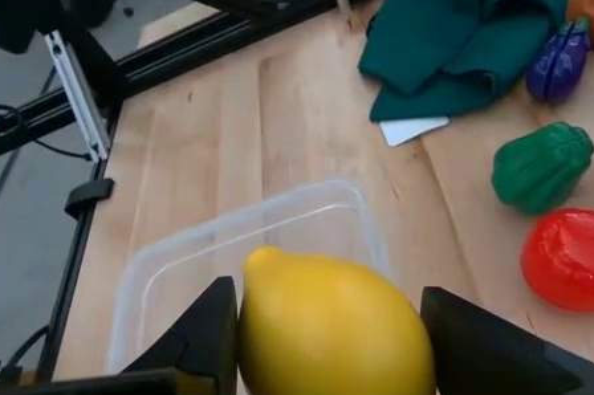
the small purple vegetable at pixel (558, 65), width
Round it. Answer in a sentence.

A grasp on the small purple vegetable at pixel (558, 65) requires a jaw opening of about 3 cm.

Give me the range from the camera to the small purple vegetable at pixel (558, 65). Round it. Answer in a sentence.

Measured from the camera, the small purple vegetable at pixel (558, 65) is 29 cm away.

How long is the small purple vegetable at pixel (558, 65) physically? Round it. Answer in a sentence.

At its longest, the small purple vegetable at pixel (558, 65) measures roughly 6 cm.

